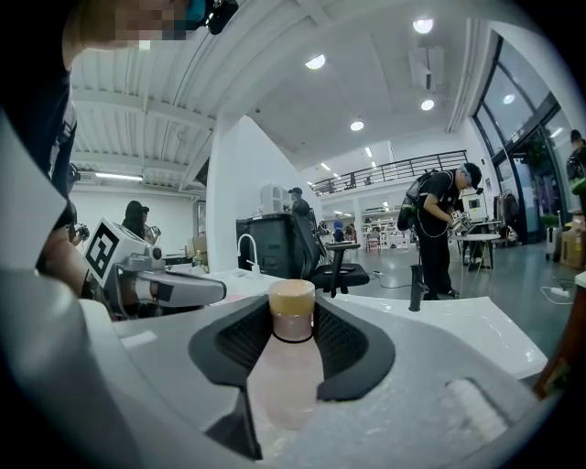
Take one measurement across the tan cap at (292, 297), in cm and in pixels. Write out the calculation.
Real size: about 3.1 cm
Opposite edges: (268, 297), (314, 297)
Apparent size = 314 - 268 = 46 px
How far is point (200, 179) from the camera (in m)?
2.729
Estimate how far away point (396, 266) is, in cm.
239.9
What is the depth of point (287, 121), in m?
4.358
